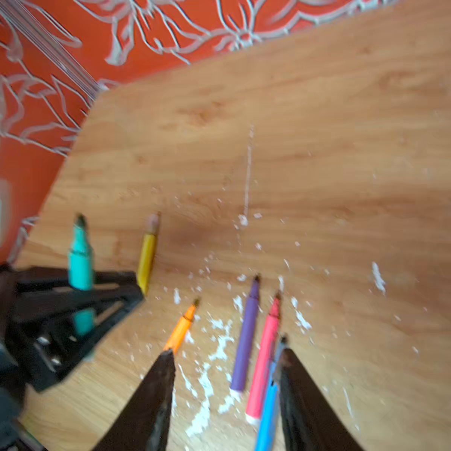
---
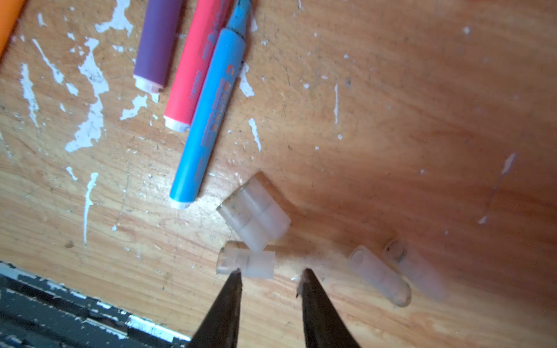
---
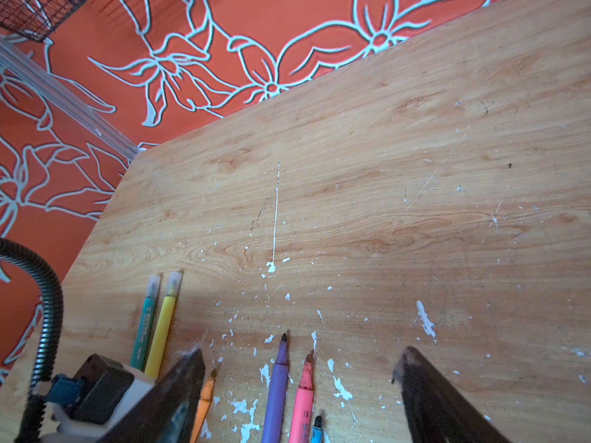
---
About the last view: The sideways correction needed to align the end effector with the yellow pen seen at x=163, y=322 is 7.2 inches left.
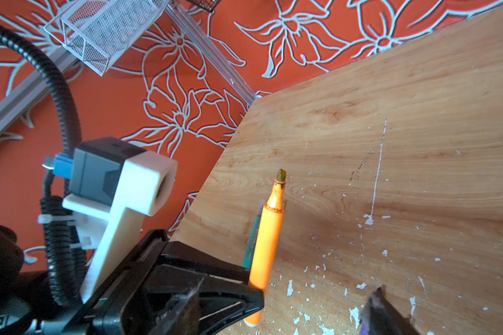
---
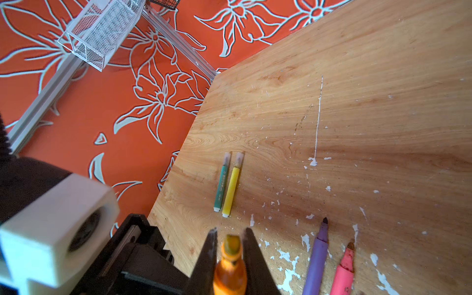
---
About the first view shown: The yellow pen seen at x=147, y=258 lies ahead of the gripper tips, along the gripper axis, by 10.8 inches.
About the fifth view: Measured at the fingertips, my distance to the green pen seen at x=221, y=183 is 11.6 inches.
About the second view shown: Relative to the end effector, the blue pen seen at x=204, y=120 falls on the left.
